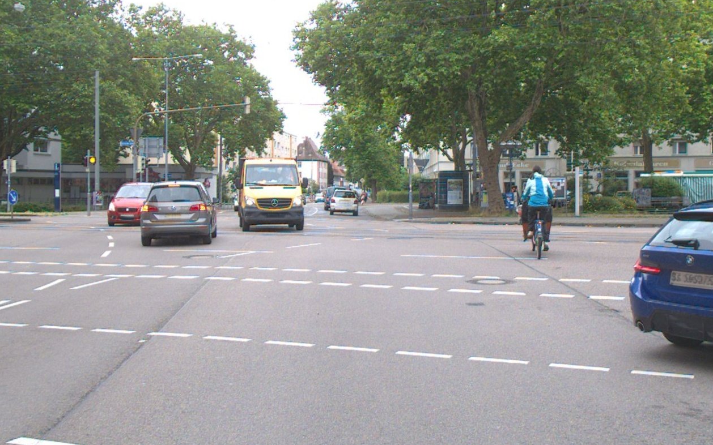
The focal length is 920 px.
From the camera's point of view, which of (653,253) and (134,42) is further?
(134,42)

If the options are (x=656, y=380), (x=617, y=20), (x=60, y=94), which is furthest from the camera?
(x=60, y=94)

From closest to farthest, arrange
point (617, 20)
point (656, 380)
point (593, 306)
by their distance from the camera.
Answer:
point (656, 380) < point (593, 306) < point (617, 20)

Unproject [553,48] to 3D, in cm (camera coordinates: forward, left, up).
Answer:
(4550, -987, 832)

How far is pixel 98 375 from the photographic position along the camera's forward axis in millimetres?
7659

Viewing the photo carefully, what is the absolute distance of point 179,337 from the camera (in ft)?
31.2

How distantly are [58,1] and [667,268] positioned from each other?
227ft

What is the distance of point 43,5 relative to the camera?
2561 inches

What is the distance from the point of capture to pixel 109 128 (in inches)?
2532

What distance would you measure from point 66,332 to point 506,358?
15.7 feet

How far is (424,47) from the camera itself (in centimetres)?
4445

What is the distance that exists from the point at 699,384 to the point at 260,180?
76.9 ft

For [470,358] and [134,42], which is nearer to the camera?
[470,358]

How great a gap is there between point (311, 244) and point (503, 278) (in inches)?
356

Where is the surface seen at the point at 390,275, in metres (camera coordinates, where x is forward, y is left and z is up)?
(15.49, -0.57, -0.85)

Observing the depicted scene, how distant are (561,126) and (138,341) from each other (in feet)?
177

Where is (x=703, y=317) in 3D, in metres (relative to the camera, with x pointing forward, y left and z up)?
(7.54, -2.86, -0.75)

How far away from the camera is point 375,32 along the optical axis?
1880 inches

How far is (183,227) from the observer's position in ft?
74.4

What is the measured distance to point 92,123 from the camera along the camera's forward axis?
64.7m

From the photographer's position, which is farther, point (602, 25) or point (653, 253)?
point (602, 25)

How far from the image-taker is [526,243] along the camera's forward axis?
22.3m

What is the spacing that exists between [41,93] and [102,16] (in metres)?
9.82
